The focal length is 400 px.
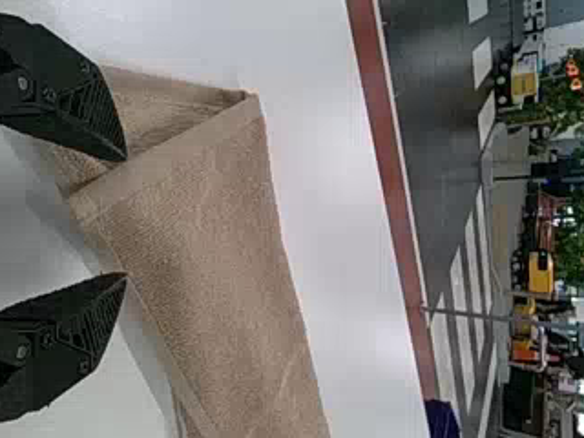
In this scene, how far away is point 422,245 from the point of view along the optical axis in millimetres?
3725

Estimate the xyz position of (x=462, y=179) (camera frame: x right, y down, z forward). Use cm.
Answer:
(219.1, -50.7, 523.5)

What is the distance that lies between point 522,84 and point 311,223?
8.892 meters

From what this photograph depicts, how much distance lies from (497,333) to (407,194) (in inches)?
213.36

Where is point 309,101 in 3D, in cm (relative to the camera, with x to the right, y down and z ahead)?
(1.7, -12.2, 41.1)

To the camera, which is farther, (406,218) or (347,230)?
(406,218)

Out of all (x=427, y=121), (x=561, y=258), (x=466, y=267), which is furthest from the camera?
(x=561, y=258)

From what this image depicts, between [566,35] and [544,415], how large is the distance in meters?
11.019

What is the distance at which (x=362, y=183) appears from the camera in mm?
505

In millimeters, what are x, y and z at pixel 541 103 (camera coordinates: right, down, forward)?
(4815, -2252, 7918)

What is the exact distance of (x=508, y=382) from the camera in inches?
323.25

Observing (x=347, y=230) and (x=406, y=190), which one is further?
(x=406, y=190)

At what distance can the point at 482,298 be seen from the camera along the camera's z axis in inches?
252.82

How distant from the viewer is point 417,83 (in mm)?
3627

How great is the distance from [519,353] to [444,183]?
543.7 cm

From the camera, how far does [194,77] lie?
29.0cm

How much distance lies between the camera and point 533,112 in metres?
7.772

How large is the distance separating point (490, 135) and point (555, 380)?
5384 mm

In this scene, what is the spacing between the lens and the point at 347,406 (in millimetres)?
480

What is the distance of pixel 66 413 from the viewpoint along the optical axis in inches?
8.90

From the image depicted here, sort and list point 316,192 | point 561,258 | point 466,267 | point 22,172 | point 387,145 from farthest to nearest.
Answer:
point 561,258 > point 466,267 > point 387,145 > point 316,192 > point 22,172

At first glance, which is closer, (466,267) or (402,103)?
(402,103)

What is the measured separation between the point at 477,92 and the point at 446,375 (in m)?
4.265
